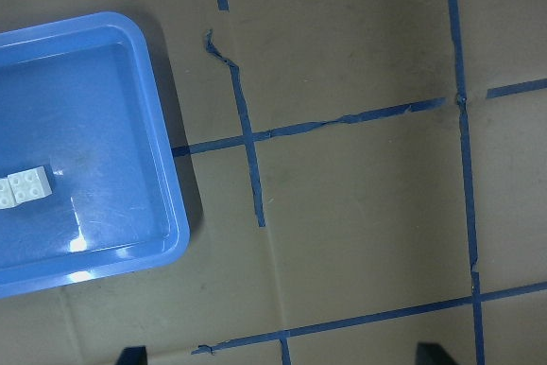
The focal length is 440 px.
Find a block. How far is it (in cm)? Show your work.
Position in the image: (29, 183)
Endpoints: (11, 190), (46, 179)
Size in pixels = √((46 - 11)² + (190 - 179)²) = 37 px
True size ≈ 3.8 cm
Depth = focal length · true size / size in pixels = 440 · 3.8 / 37 = 45.2 cm
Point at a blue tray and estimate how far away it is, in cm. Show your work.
Position in the image: (59, 96)
Endpoints: (18, 30), (68, 283)
Size in pixels = √((68 - 18)² + (283 - 30)²) = 258 px
True size ≈ 26.3 cm
Depth = focal length · true size / size in pixels = 440 · 26.3 / 258 = 44.9 cm
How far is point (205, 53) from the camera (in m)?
0.46
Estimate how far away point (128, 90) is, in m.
0.47
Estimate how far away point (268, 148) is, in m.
0.48
